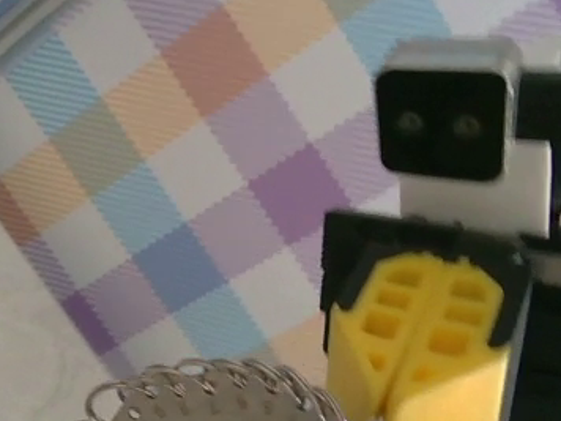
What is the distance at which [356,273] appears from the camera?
202mm

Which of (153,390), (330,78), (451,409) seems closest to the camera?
(153,390)

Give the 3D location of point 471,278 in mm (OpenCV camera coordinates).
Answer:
(58, 21, 194)

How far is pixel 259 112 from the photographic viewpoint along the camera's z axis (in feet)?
2.25

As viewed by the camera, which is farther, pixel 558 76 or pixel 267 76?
pixel 267 76

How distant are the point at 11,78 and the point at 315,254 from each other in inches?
16.35

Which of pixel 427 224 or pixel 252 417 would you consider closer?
pixel 252 417

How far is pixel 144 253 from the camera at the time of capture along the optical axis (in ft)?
2.46

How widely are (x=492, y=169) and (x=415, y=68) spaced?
4.1cm

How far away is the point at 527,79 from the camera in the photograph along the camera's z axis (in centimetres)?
19.7

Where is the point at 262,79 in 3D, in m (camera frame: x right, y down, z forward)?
(-0.021, -0.141, 0.675)

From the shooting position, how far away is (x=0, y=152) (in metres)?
0.74

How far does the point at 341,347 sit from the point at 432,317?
0.03 metres

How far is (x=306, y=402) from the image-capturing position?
141mm

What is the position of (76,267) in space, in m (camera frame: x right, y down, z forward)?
(-0.260, 0.072, 0.767)

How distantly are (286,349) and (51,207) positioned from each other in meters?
0.34

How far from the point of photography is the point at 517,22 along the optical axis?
62.6 cm

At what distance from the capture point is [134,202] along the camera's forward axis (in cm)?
73.3

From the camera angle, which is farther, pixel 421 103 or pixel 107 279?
pixel 107 279

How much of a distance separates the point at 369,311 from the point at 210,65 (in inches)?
21.17

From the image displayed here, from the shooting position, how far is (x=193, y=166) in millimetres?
712

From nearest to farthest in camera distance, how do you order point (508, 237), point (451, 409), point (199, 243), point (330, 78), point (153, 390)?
point (153, 390) < point (451, 409) < point (508, 237) < point (330, 78) < point (199, 243)

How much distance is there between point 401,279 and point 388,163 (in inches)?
1.72
